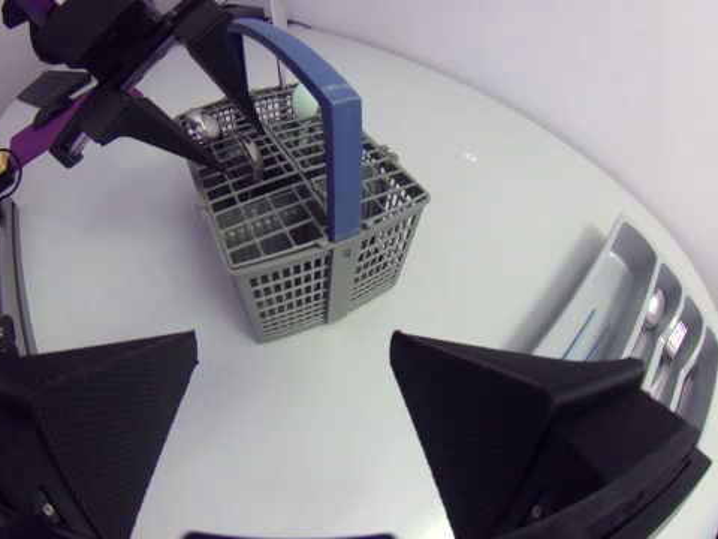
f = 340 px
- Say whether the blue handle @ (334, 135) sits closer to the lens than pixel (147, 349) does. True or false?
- false
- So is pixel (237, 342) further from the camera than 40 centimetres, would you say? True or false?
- false
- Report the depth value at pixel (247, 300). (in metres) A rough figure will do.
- roughly 0.21 metres
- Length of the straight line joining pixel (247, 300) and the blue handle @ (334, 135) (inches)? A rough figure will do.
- roughly 5 inches
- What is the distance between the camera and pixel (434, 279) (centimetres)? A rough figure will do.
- roughly 35 centimetres
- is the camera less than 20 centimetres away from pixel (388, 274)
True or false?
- false
